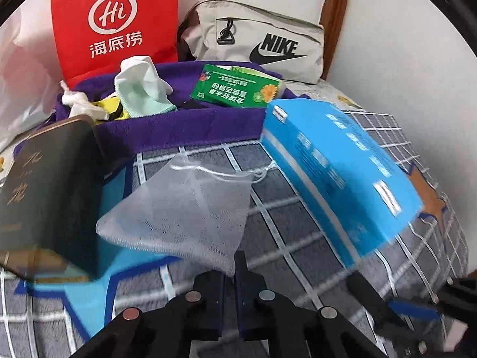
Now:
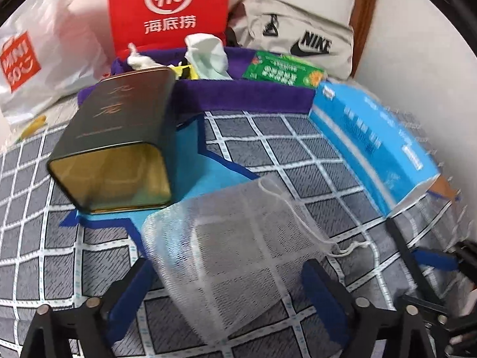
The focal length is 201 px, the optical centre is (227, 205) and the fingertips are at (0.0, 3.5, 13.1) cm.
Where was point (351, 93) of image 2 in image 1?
[310, 109]
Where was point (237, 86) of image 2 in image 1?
[168, 120]
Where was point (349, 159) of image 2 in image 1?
[306, 197]
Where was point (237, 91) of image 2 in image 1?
[169, 126]
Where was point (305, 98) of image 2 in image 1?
[252, 123]
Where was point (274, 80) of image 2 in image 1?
[222, 98]
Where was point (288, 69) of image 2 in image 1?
[238, 84]
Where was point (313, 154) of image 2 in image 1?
[258, 197]
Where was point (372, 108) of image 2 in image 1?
[338, 126]
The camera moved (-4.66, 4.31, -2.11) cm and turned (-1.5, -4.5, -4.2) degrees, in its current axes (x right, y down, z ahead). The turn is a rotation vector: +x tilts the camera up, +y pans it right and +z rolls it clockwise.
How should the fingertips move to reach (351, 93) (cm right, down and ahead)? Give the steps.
Same point in image 1: (310, 109)
Lens distortion: too large to triangulate
Depth ≈ 16.8 cm
Right of the camera ≈ 14.0 cm
Down from the camera ≈ -12.8 cm
From the fingertips = (right, down, depth) - fingertips = (14.0, -12.8, 16.8) - (0.0, 3.5, 13.1) = (14.0, -16.3, 3.7) cm
Is that point where the fingertips would close? no
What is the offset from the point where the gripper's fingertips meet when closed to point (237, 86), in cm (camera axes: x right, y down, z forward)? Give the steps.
Same point in image 1: (168, 120)
Lens distortion: too large to triangulate
Depth ≈ 18.5 cm
Right of the camera ≈ 1.1 cm
Down from the camera ≈ -12.7 cm
From the fingertips = (right, down, depth) - fingertips = (1.1, -12.7, 18.5) - (0.0, 3.5, 13.1) = (1.1, -16.2, 5.4) cm
Is that point where the fingertips would close? no
